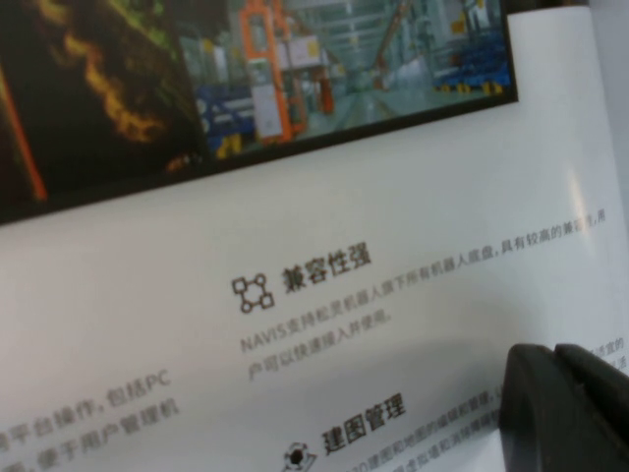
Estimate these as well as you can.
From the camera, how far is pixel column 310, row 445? about 10.3 centimeters
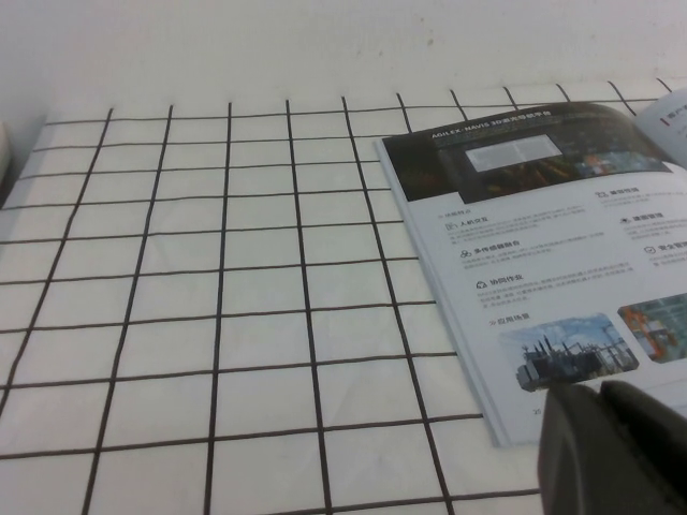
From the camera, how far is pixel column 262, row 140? about 50.7 centimeters
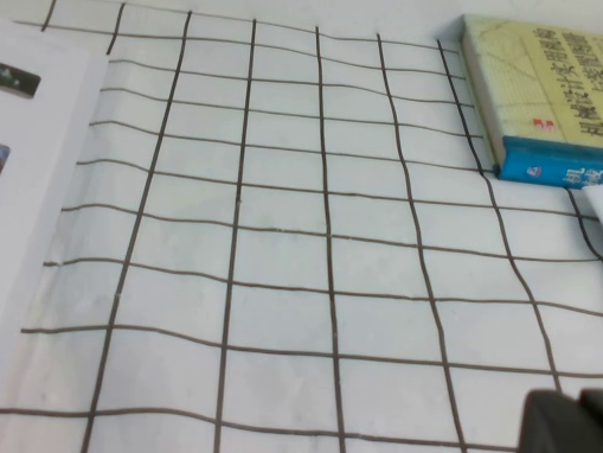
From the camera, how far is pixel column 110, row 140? about 40.8 centimeters
